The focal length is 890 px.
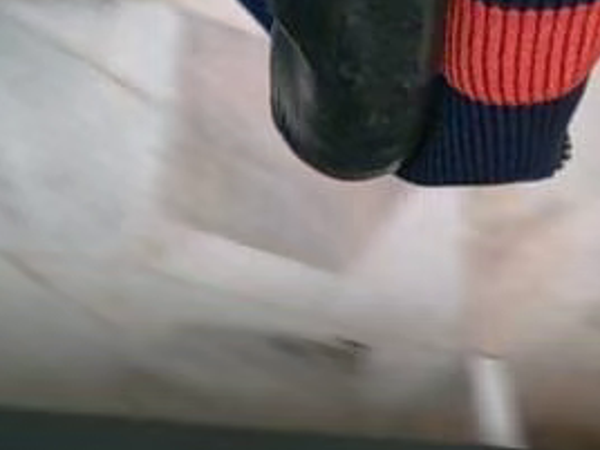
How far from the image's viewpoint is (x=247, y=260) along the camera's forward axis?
1.01 m

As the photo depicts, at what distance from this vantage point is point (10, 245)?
3.230 ft

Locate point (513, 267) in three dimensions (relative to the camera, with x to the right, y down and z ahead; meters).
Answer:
(0.246, 0.048, 1.022)

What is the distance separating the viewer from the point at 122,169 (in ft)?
3.05

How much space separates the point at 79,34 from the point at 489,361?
61.3 cm

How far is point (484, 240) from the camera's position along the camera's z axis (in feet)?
3.27

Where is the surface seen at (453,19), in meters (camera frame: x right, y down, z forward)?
(0.012, -0.016, 0.067)

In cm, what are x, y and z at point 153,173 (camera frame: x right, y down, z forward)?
(-14.5, -5.3, 93.4)

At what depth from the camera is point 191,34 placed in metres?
0.84

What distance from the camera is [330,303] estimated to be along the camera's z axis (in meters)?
1.05

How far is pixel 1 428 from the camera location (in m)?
0.84

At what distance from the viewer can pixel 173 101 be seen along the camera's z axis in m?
0.89

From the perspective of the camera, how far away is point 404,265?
1.02 metres

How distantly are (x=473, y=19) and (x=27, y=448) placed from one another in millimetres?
829
